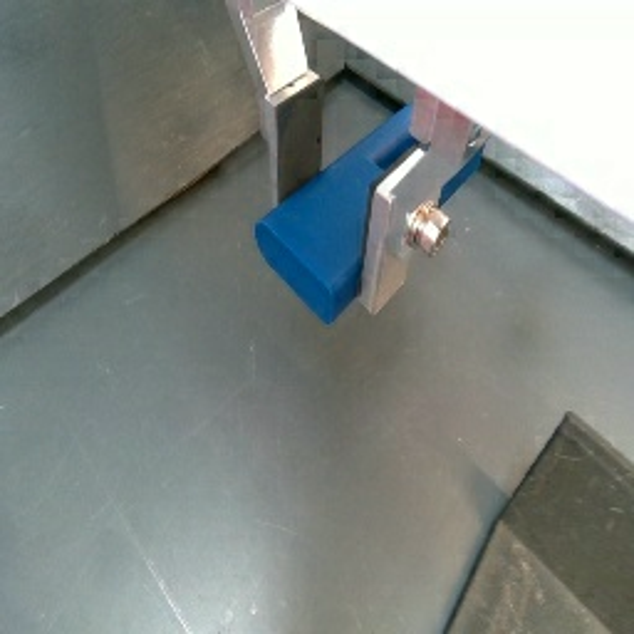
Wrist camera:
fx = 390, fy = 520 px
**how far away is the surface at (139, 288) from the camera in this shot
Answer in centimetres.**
Approximately 20.3 cm

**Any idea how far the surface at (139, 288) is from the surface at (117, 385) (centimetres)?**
Approximately 4.3 cm

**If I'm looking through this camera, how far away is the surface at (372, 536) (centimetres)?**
Approximately 15.3 cm

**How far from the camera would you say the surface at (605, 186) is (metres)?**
Approximately 0.061 m

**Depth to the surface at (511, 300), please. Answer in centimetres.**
Approximately 20.8 cm

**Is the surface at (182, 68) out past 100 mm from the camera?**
Yes

